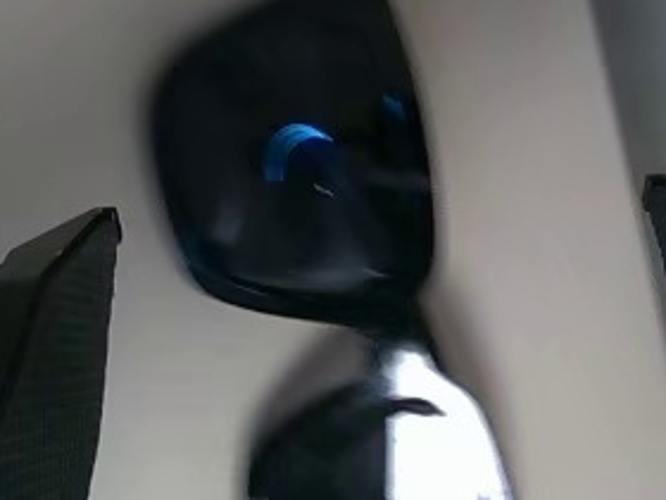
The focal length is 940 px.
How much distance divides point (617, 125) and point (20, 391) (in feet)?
0.50

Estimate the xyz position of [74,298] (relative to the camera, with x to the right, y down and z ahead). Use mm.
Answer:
(-30, 5, 107)

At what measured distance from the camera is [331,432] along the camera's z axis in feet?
0.61

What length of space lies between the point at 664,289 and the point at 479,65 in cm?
6.7

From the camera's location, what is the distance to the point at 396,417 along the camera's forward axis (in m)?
0.19

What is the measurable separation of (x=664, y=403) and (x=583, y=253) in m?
0.04

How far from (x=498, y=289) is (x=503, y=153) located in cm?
2.9

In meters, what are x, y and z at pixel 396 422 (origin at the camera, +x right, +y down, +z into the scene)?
(0.013, 0.034, 0.190)

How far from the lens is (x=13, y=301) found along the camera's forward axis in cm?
9.7

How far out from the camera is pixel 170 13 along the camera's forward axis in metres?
0.18

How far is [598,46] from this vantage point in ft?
0.66

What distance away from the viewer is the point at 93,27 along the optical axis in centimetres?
17.3

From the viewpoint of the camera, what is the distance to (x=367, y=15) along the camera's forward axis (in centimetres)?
16.7

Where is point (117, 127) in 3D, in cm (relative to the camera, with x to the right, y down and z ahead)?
(-4.1, -2.4, 17.6)

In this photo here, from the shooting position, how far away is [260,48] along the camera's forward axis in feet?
0.55

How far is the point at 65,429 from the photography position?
10.0cm

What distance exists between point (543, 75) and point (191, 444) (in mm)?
106

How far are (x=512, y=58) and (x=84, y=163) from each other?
0.09 meters
